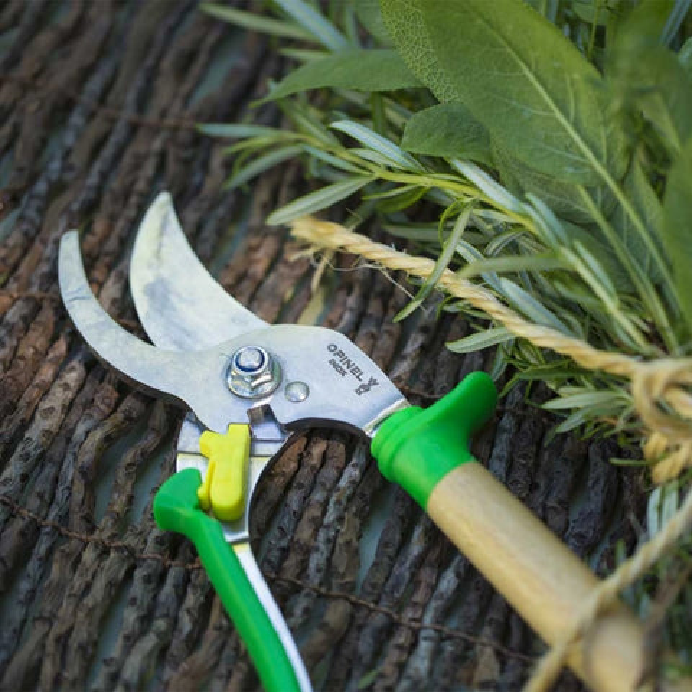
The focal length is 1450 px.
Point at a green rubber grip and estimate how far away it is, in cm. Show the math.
Location: (433, 437)
Edge pixels: (385, 477), (492, 382)
Size in pixels = sqrt((492 - 385)**2 + (477 - 382)**2) = 143 px
Actual size ~ 4.1 cm
Depth = focal length * actual size / size in pixels = 1450 * 4.1 / 143 = 41.6 cm
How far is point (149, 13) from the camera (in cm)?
57.7
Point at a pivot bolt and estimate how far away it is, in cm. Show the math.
Location: (253, 372)
Edge pixels: (231, 362), (277, 385)
Size in pixels = sqrt((277 - 231)**2 + (385 - 362)**2) = 51 px
Actual size ~ 1.5 cm
Depth = focal length * actual size / size in pixels = 1450 * 1.5 / 51 = 42.6 cm
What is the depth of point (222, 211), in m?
0.52
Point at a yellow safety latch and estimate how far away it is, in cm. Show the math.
Location: (225, 472)
Edge pixels: (222, 521), (229, 426)
Size in pixels = sqrt((229 - 222)**2 + (521 - 426)**2) = 95 px
Actual size ~ 2.7 cm
Depth = focal length * actual size / size in pixels = 1450 * 2.7 / 95 = 41.2 cm
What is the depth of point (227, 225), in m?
0.52
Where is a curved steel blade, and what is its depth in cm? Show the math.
Location: (144, 356)
Edge pixels: (58, 278), (242, 420)
Size in pixels = sqrt((242 - 58)**2 + (420 - 278)**2) = 232 px
Actual size ~ 7.1 cm
Depth = focal length * actual size / size in pixels = 1450 * 7.1 / 232 = 44.4 cm
